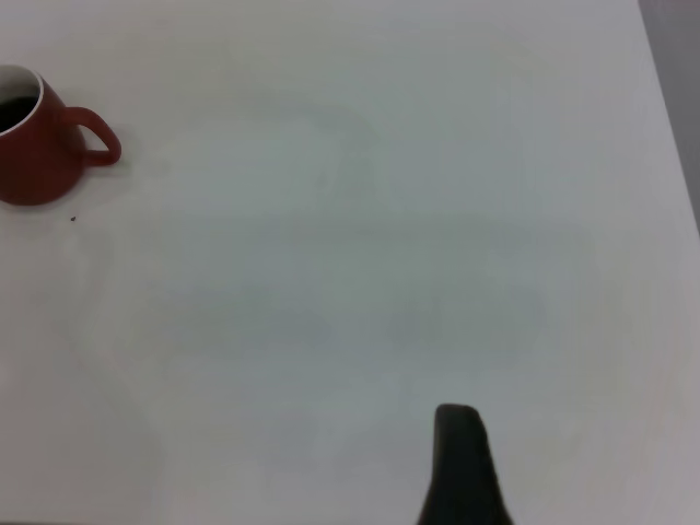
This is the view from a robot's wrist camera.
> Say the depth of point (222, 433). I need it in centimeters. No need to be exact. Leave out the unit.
48
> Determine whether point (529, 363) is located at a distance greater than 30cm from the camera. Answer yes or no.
yes
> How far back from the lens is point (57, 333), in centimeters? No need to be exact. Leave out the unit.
52
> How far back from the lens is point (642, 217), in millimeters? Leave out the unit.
577
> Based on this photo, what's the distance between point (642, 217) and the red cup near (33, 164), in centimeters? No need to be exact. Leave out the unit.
51
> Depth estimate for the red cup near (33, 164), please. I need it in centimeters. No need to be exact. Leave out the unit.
54
